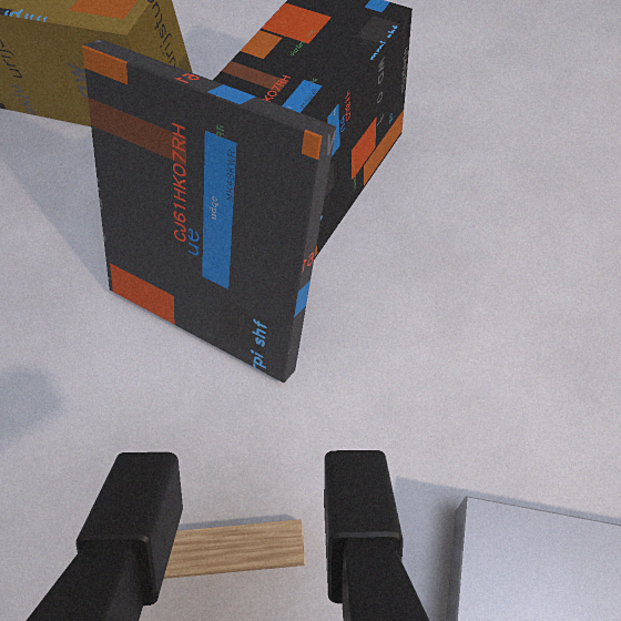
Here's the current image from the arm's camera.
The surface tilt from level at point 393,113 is 90°.
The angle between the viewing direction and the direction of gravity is 30°.
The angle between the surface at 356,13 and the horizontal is 0°.
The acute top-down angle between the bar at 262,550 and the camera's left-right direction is 4°.
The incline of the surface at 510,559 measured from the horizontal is 0°.
